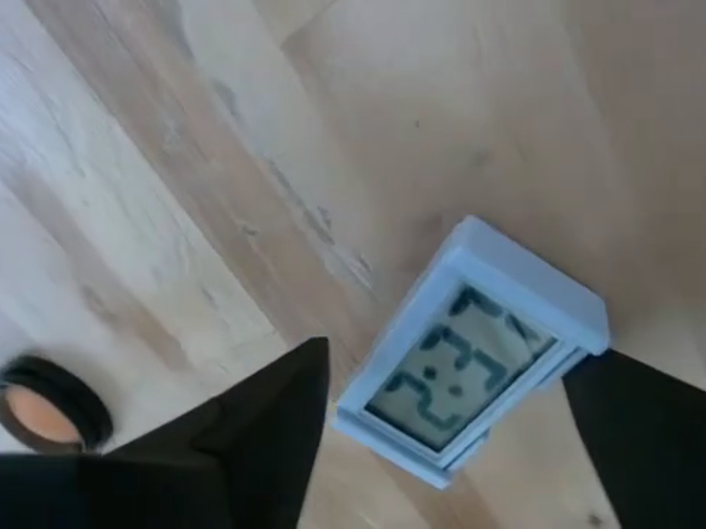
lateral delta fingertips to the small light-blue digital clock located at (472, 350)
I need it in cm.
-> Right 0.4 cm.
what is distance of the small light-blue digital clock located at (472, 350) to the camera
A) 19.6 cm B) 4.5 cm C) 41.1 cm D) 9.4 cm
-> D) 9.4 cm
